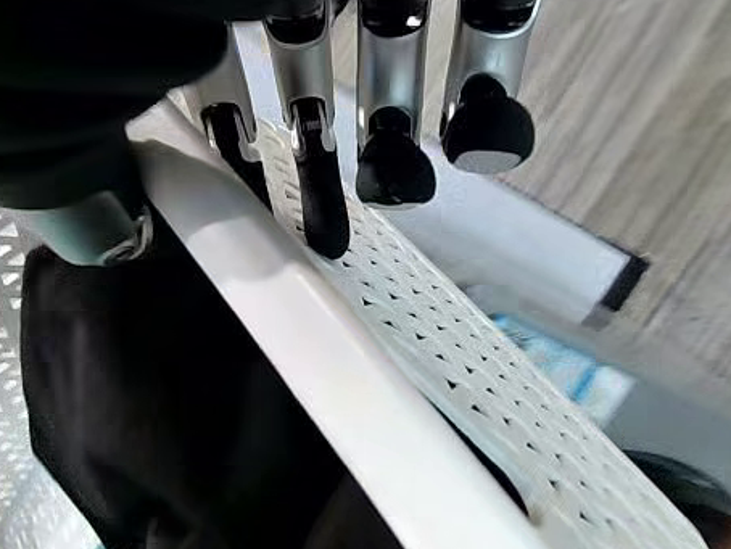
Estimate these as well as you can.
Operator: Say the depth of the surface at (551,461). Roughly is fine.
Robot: about 145 mm
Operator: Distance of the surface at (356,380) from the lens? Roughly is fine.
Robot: about 80 mm
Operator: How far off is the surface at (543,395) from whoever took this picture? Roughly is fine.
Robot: about 186 mm
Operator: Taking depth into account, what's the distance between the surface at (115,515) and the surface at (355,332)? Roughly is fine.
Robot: about 113 mm
